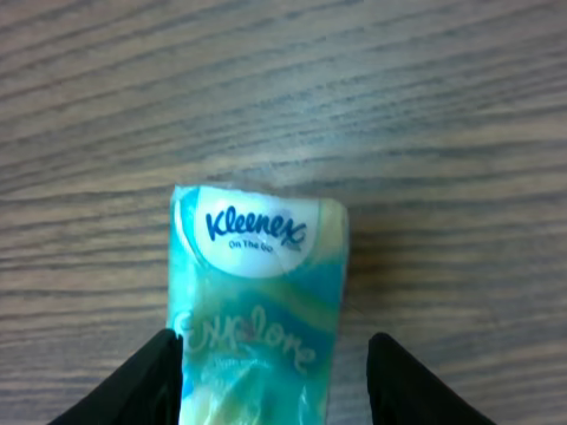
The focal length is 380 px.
depth to pixel (391, 51) (inches): 5
3D distance between pixel (391, 51) and pixel (91, 328) (inches): 6
pixel (549, 300) depth (from camera) (inches): 5
true distance pixel (10, 48) to pixel (549, 300) (inches): 8
